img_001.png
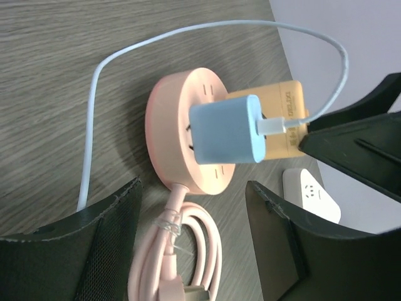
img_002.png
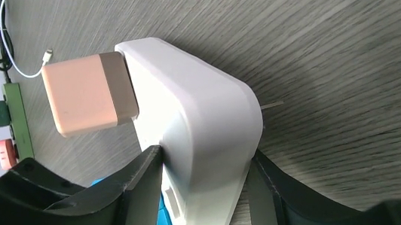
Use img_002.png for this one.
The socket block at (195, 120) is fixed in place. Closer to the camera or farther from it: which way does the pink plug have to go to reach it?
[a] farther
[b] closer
[b] closer
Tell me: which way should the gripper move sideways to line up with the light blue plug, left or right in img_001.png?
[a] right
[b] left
[a] right
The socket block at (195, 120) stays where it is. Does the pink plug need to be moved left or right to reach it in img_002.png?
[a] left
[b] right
[b] right
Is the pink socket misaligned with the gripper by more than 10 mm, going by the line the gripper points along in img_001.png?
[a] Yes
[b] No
[a] Yes
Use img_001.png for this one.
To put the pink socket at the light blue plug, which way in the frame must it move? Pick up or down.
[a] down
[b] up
[a] down
